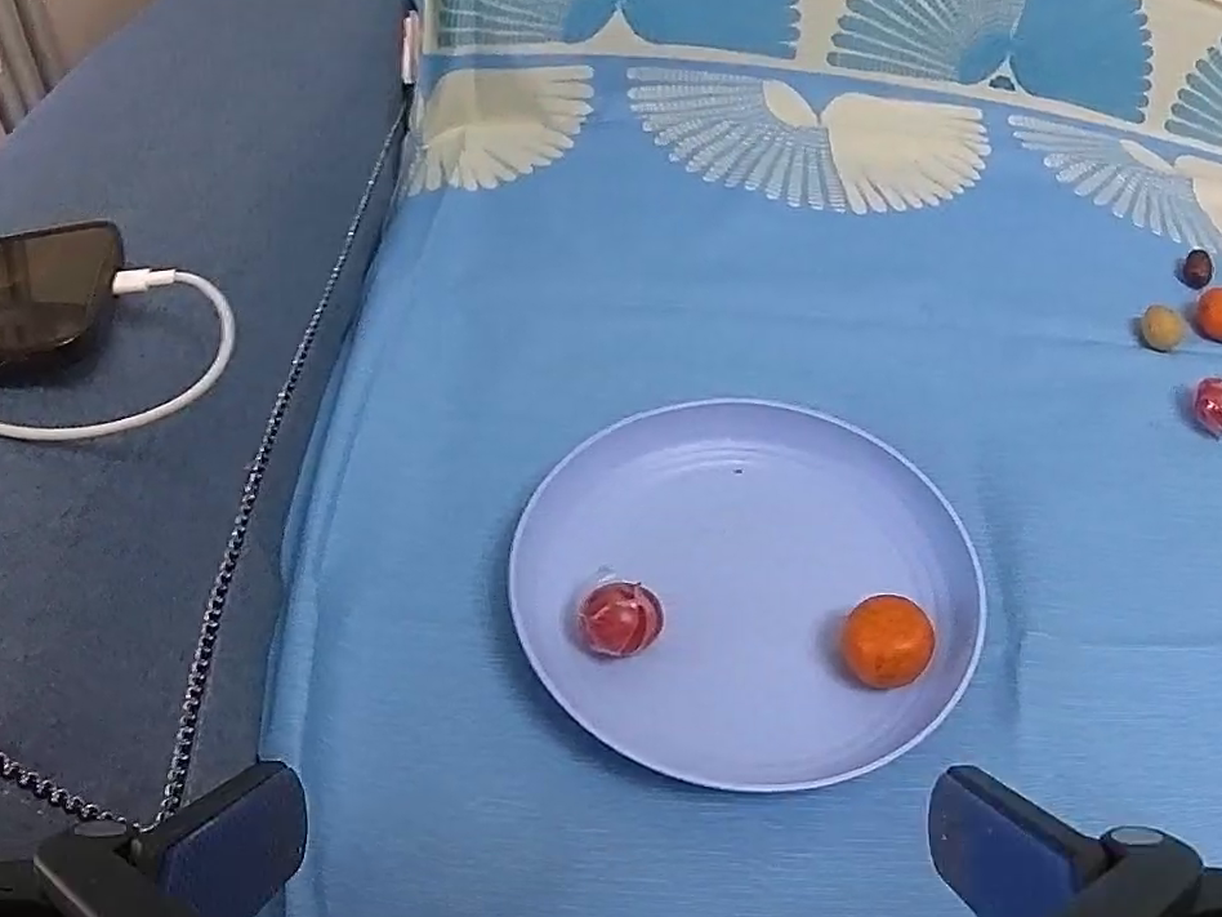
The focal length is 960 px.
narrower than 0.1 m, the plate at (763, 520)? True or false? False
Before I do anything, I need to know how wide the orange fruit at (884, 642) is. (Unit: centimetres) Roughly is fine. 4
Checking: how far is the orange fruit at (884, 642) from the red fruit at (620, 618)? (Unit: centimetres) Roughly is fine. 10
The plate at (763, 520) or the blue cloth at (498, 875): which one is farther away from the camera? plate
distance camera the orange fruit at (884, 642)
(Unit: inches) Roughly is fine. 14
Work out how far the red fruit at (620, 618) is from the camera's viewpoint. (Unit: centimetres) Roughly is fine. 37
